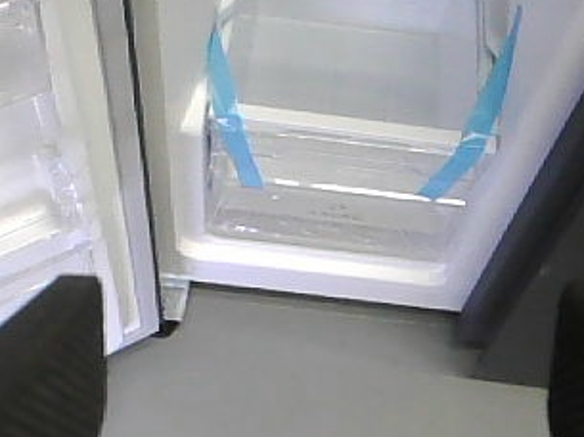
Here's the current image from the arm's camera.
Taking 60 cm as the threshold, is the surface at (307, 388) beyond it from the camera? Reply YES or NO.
YES.
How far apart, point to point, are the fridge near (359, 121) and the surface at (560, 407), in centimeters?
Best guess: 83.7 cm.
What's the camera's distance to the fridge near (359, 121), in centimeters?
It's 94.7 cm away.
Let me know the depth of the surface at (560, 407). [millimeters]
I'd estimate 119 mm.
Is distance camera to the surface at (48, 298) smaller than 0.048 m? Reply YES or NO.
NO.
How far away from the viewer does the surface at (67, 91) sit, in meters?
Its depth is about 0.649 m.
